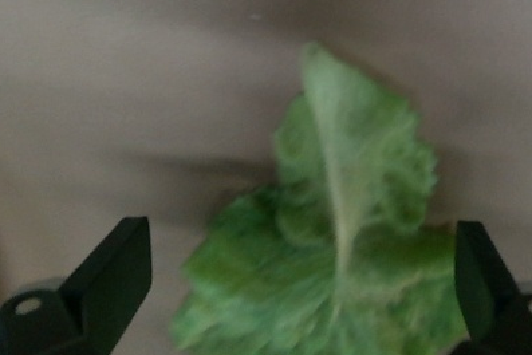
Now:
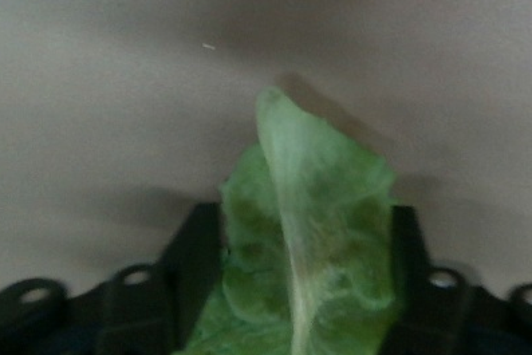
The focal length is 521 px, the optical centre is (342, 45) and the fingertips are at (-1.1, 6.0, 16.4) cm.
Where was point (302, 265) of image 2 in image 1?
[342, 194]
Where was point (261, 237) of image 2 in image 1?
[307, 174]
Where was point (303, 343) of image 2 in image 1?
[346, 261]
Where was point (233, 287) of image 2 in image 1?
[286, 216]
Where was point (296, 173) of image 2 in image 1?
[335, 114]
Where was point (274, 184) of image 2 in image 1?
[316, 125]
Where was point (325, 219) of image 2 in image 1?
[360, 154]
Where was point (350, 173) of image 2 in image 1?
[380, 113]
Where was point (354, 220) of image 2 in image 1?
[385, 154]
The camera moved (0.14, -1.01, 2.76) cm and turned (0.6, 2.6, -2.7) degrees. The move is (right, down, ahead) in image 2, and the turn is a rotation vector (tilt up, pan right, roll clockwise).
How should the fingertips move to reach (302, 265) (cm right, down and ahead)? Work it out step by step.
Match in image 1: (342, 194)
Lens distortion: small
Corrected for the turn = (342, 194) rotated by (-0.6, -2.6, 2.7) degrees = (311, 199)
Parallax in y = 199 - 265 = -66 px
Pixels from centre = 199 - 45 = 154 px
Depth = (focal length * move down - pixels from centre * move ahead) / parallax = (521 * (-1.01) - 154 * 2.76) / (-66) = (-526.21 - 425.04) / (-66) = -951.25 / (-66) = 14.4 cm
Right of the camera = (x - centre x) * depth / focal length = (302 - 342) * 14.4 / 521 = -1.1 cm
Down from the camera = (y - centre y) * depth / focal length = (265 - 45) * 14.4 / 521 = 6.1 cm
Offset = (right, down, depth) - fingertips = (-1.1, 6.1, 14.4) - (-1.1, 6.0, 16.4) = (0.0, 0.1, -2.0) cm
Between the fingers? yes
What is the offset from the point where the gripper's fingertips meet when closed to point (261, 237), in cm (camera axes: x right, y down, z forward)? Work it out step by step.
Match in image 1: (307, 174)
Lens distortion: small
Corrected for the turn = (307, 174) rotated by (-0.6, -2.6, 2.7) degrees = (277, 178)
Parallax in y = 178 - 237 = -59 px
Pixels from centre = 178 - 45 = 133 px
Depth = (focal length * move down - pixels from centre * move ahead) / parallax = (521 * (-1.01) - 133 * 2.76) / (-59) = (-526.21 - 367.08) / (-59) = -893.29 / (-59) = 15.1 cm
Right of the camera = (x - centre x) * depth / focal length = (261 - 342) * 15.1 / 521 = -2.3 cm
Down from the camera = (y - centre y) * depth / focal length = (237 - 45) * 15.1 / 521 = 5.6 cm
Offset = (right, down, depth) - fingertips = (-2.3, 5.6, 15.1) - (-1.1, 6.0, 16.4) = (-1.2, -0.4, -1.3) cm
Between the fingers? yes
